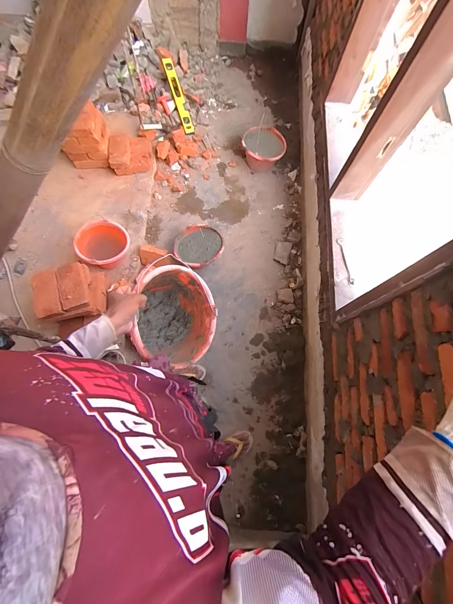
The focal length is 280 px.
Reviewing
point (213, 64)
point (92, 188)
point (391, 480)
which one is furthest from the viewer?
point (213, 64)

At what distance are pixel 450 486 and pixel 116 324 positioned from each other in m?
0.539

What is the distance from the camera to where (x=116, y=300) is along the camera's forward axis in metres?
0.584

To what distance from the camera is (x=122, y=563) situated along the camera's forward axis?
0.538 ft

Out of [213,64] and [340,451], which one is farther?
[213,64]

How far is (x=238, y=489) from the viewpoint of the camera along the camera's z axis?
1.410 metres

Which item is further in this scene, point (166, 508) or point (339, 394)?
point (339, 394)

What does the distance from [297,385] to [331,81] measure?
1522mm

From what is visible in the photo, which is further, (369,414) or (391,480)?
(369,414)

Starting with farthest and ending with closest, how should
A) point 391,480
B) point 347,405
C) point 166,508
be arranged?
point 347,405, point 391,480, point 166,508

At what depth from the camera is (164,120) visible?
1.892 meters

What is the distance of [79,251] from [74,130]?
663 millimetres

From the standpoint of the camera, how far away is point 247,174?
1824mm

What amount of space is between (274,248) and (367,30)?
985 millimetres

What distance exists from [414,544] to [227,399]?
1.207 meters

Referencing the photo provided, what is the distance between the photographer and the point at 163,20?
6.592 feet

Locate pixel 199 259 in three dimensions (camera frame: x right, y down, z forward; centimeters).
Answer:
(-14.6, -22.7, 148.8)

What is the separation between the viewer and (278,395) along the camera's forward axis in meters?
1.447

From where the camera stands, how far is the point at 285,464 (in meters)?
1.419

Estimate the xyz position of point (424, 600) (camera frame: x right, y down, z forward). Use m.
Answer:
(0.395, 0.596, 0.559)

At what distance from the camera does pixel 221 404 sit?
1.432 meters

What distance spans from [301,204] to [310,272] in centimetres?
47.9

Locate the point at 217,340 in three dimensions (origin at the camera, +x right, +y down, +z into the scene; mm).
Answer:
(-50, 202, 1485)
